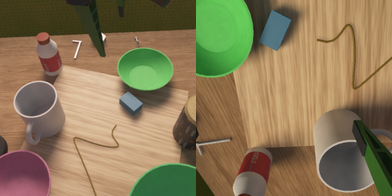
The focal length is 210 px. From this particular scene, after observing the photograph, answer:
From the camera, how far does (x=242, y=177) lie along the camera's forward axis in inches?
12.72

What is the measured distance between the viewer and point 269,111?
1.206 ft

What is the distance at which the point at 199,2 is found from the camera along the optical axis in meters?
0.301

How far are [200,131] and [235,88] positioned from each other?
0.116m

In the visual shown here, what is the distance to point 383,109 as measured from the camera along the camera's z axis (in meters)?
0.358

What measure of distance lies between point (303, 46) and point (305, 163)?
0.734ft

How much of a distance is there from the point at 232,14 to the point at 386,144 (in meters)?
0.341

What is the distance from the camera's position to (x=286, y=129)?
380 mm

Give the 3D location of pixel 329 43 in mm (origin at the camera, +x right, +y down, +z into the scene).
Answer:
(54, -83, 321)

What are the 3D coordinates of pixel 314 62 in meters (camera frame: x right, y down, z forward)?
(0.032, -0.057, 0.333)

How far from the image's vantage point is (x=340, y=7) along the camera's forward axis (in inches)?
11.88

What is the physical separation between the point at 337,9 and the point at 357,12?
3.0cm

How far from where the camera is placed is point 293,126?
14.82 inches

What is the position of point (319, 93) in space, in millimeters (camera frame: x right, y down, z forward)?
(43, -7, 352)

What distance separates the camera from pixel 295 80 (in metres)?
0.345

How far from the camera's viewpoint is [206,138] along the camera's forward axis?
396 millimetres
